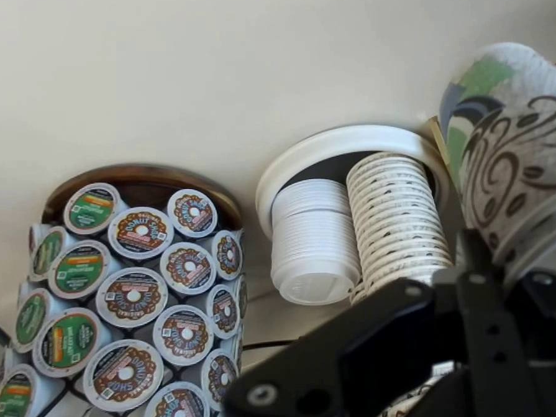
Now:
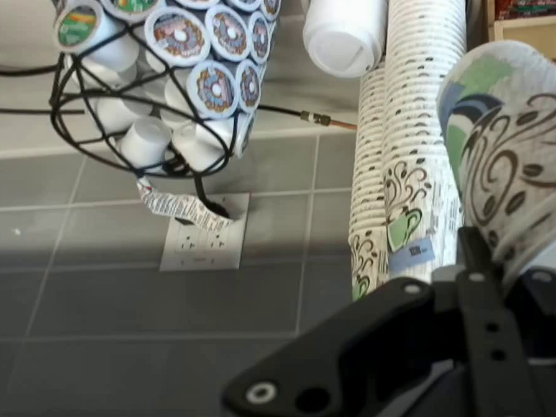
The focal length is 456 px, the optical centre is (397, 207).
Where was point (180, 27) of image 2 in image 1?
[124, 362]
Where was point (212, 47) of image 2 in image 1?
[166, 363]
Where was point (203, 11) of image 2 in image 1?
[150, 325]
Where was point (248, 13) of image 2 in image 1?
[204, 295]
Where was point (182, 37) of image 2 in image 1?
[128, 374]
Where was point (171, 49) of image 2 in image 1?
[117, 396]
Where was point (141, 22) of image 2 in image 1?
[81, 374]
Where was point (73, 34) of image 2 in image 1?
[11, 412]
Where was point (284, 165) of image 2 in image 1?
hidden
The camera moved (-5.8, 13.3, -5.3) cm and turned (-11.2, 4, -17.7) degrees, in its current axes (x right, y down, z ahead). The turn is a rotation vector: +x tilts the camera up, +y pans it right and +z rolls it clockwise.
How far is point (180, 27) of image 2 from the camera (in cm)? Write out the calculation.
Match in image 1: (124, 362)
Lens distortion: small
Without the rotation = (124, 362) rotated by (11.2, -4, 17.7) degrees = (66, 179)
Disparity in y = 179 - 27 = 152 px
Pixels from centre = 179 - 207 = -28 px
Depth = (focal length × move down - pixels from centre × move ahead) / disparity = (456 × 13.3 - (-28) × (-5.3)) / 152 = (6064.8 - 148.4) / 152 = 5916.4 / 152 = 38.9 cm
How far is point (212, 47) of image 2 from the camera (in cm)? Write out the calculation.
Match in image 1: (166, 363)
Lens distortion: small
Without the rotation = (166, 363) rotated by (11.2, -4, 17.7) degrees = (109, 192)
Disparity in y = 192 - 47 = 145 px
Pixels from centre = 192 - 207 = -15 px
Depth = (focal length × move down - pixels from centre × move ahead) / disparity = (456 × 13.3 - (-15) × (-5.3)) / 145 = (6064.8 - 79.5) / 145 = 5985.3 / 145 = 41.3 cm
